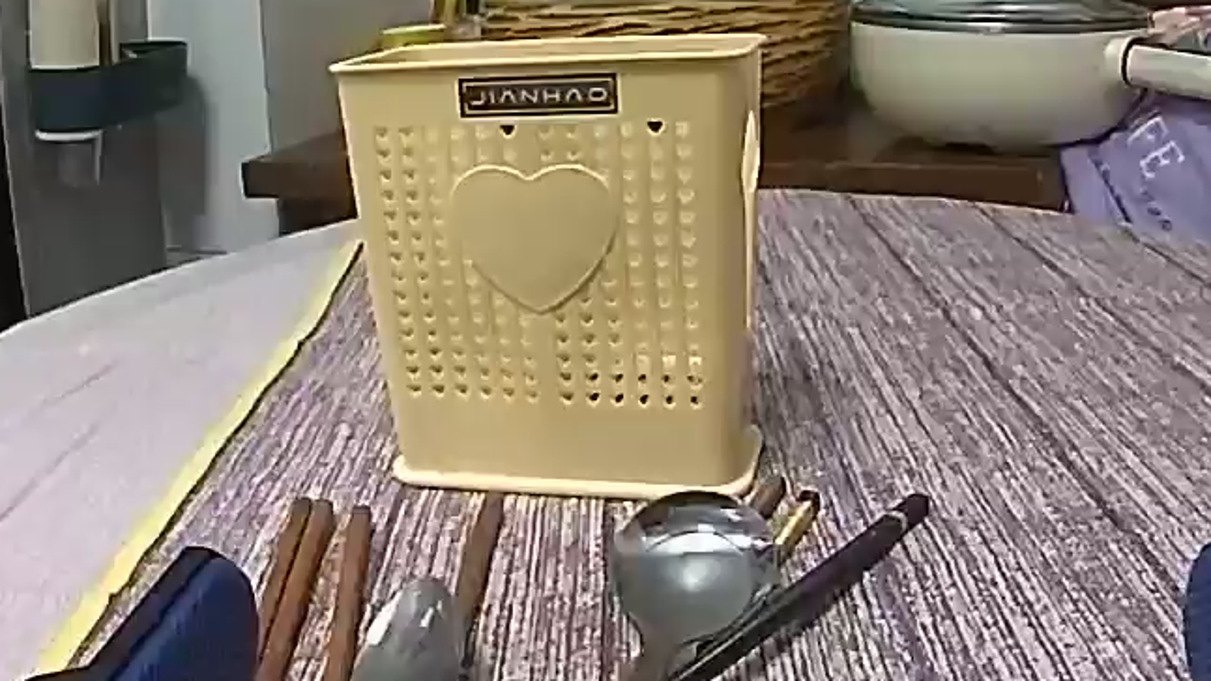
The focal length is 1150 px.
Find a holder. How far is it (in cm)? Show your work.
Location: (566, 251)
Edges: (367, 275), (752, 262)
Apparent size = sqrt((752 - 367)**2 + (275 - 262)**2) = 385 px
Real size ~ 13.4 cm
Distance from the camera = focal length * real size / apparent size = 1150 * 13.4 / 385 = 40.0 cm
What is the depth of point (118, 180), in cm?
111.1
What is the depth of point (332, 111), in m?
1.263
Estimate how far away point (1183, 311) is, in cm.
56.1
